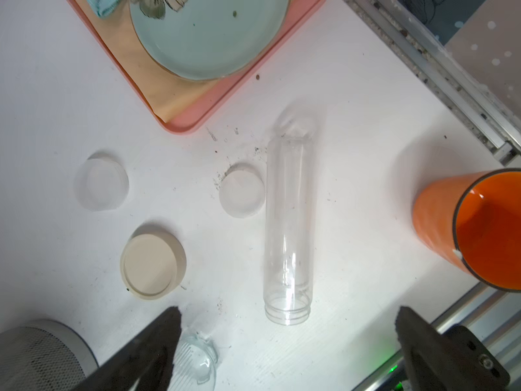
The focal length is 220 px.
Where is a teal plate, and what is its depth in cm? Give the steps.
Position in the image: (204, 42)
Opposite edges: (140, 40), (271, 40)
Size in the image = 271 - 140 = 131 px
Real size ≈ 16.1 cm
Distance = focal length · real size / size in the image = 220 · 16.1 / 131 = 27.0 cm
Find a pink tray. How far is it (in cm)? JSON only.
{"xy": [193, 117], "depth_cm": 28.0}
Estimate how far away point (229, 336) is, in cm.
28.6
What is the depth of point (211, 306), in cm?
28.8
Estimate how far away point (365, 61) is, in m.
0.257
